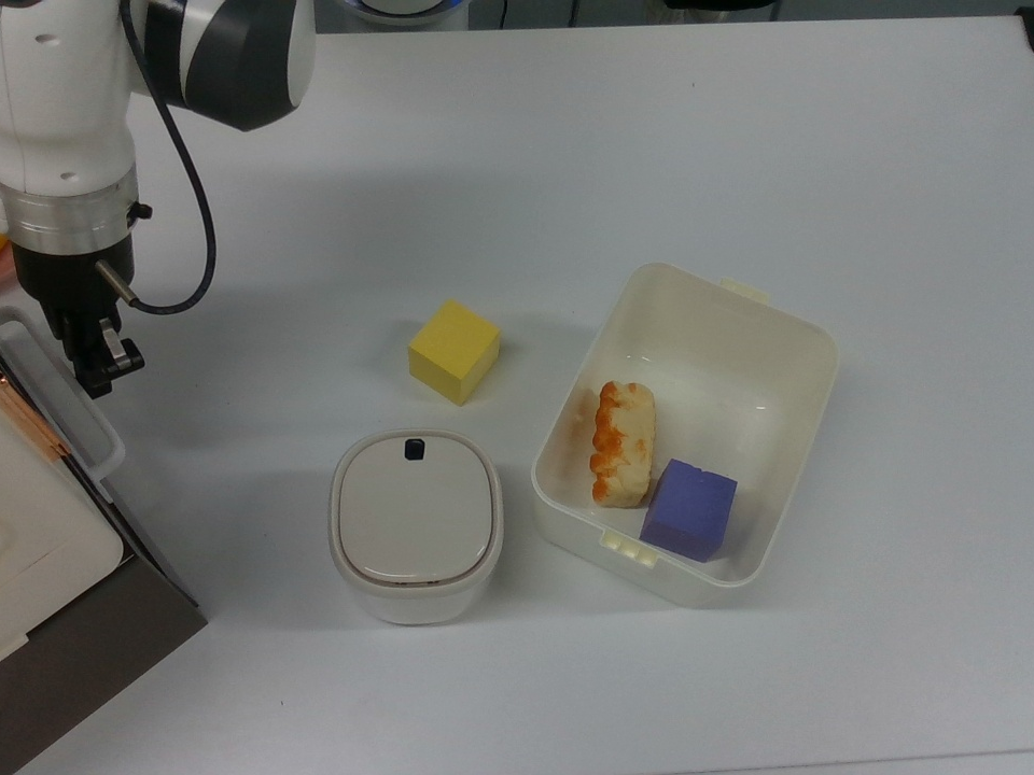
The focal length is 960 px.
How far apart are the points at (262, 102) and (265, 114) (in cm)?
1.4
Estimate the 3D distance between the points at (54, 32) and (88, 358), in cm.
28.7
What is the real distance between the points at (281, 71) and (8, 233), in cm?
19.5
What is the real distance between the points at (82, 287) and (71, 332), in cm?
5.8
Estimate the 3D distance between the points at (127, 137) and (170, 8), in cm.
7.9
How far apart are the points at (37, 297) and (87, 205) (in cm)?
9.9
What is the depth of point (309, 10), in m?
0.592
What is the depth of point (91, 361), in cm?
71.2
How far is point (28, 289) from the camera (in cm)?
63.2
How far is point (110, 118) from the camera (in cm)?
54.1
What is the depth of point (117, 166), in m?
0.571
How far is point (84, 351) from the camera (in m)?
0.694
